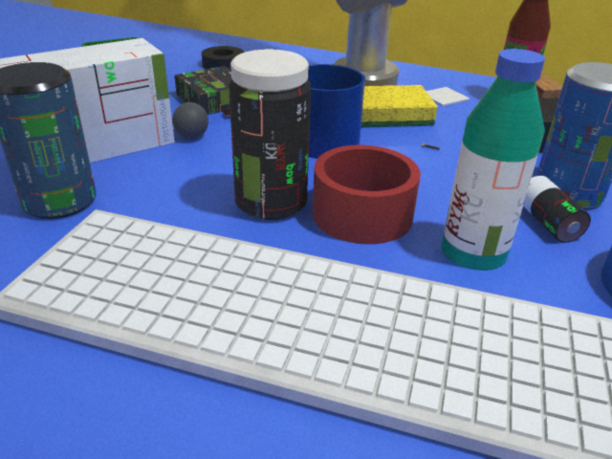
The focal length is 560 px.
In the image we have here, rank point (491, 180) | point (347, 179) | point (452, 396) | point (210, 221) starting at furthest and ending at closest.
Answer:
point (347, 179) > point (210, 221) > point (491, 180) > point (452, 396)

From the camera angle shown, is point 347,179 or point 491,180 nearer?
point 491,180

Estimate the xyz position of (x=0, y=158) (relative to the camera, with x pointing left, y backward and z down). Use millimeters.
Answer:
(321, -591, -75)

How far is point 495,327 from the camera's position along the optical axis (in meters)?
0.381

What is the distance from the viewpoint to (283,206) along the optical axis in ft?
1.629

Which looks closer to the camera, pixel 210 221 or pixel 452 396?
pixel 452 396

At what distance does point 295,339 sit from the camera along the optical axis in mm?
370

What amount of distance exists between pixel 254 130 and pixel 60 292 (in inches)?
7.48

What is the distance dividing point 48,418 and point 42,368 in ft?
0.136

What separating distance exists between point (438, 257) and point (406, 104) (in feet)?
0.867

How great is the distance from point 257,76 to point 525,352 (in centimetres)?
27.3

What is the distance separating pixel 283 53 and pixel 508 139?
197 mm

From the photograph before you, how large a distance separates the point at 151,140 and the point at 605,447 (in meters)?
0.499

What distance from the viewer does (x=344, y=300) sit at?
1.321 ft

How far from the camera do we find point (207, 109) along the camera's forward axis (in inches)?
27.20

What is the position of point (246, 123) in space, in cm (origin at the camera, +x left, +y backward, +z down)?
(4.8, -45.5, -8.5)

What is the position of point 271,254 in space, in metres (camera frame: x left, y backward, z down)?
(0.027, -0.439, 0.020)

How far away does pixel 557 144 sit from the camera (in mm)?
518

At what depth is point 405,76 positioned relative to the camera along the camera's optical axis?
825mm

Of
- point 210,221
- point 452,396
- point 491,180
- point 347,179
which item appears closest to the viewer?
point 452,396

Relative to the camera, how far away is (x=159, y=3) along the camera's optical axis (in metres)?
1.268

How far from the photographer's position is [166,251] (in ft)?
1.440
